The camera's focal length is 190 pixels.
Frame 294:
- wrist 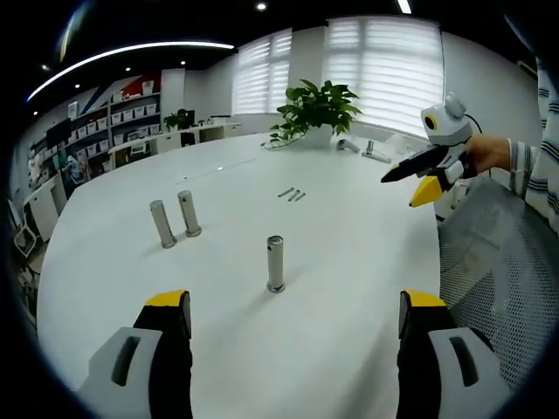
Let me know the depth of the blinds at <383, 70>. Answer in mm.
Maybe 1657 millimetres.
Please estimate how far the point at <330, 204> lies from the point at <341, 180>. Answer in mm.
My estimate is 153 millimetres.
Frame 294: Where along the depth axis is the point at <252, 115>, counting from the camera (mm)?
It's 3362 millimetres away.
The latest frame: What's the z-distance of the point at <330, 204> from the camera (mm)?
Its depth is about 353 millimetres.
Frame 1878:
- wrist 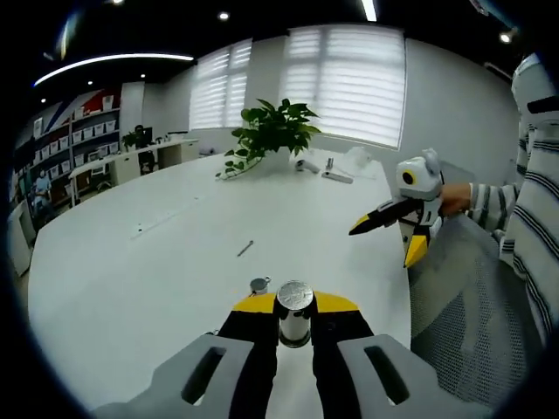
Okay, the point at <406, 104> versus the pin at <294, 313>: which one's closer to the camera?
It looks like the pin at <294, 313> is nearer.
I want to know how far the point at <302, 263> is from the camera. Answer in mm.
It's about 326 millimetres away.
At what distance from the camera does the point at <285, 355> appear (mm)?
171 millimetres, roughly.
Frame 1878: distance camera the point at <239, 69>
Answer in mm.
2477 millimetres, roughly.
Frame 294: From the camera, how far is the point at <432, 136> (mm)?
Roughly 219 millimetres from the viewpoint.
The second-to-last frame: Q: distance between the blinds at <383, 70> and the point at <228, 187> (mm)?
They're about 2581 millimetres apart.
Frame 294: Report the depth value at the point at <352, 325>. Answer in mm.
The depth is 145 millimetres.
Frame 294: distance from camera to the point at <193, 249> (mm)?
Roughly 219 millimetres.
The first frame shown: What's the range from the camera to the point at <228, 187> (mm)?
Looks like 400 millimetres.
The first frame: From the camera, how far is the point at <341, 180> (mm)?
Around 476 millimetres.
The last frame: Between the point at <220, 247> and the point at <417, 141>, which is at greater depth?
The point at <417, 141> is further.
